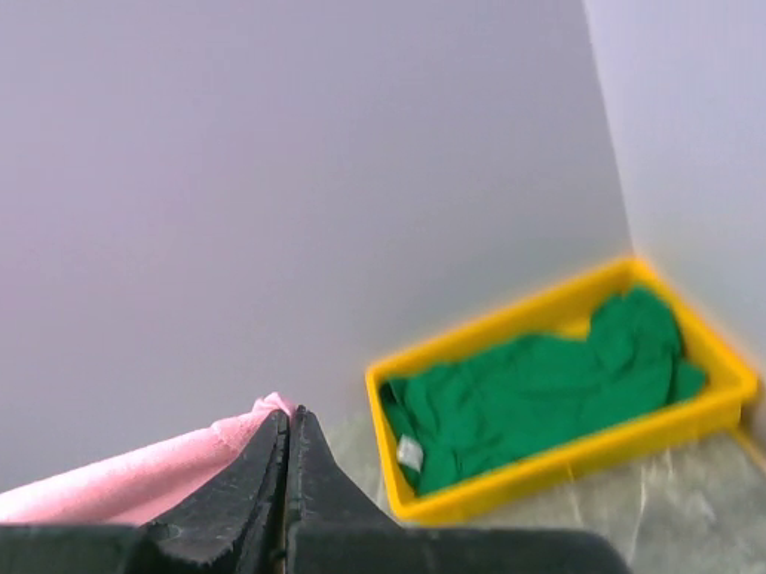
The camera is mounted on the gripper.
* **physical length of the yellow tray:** 37.7 centimeters
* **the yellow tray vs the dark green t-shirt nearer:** The yellow tray
